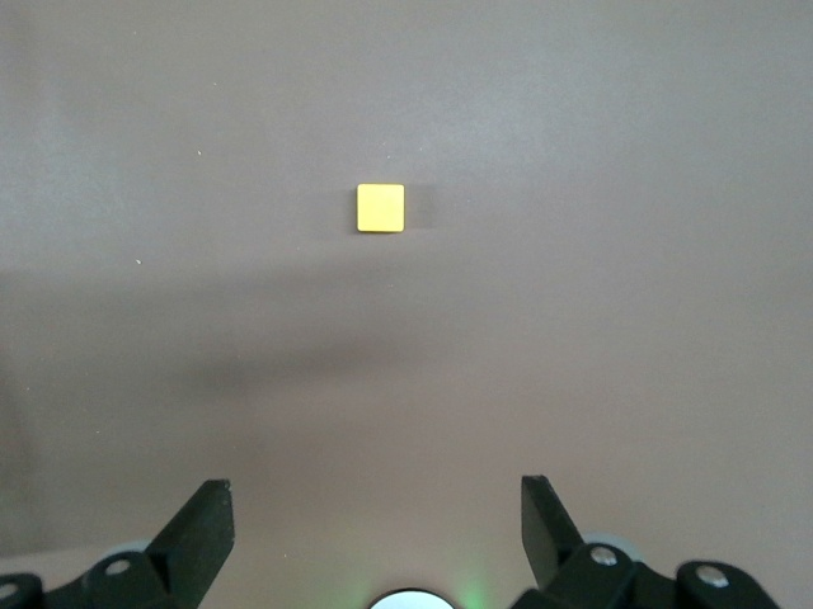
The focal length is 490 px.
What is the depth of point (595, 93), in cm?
54.8
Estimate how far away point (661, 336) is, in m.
0.61
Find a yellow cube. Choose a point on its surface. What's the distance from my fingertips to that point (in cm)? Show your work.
Where the fingertips would meet: pixel (377, 485), depth: about 16.4 cm
Yellow cube: pixel (379, 199), depth: about 54.5 cm
Forward = object depth - fingertip depth = 54.5 - 16.4 = 38.1 cm
Right of the fingertips: about -2.3 cm
Down from the fingertips: about -17.8 cm
Distance = sqrt(forward^2 + right^2 + down^2) = sqrt(38.1^2 + (-2.3)^2 + (-17.8)^2) = 42.1 cm
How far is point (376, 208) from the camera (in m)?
0.55
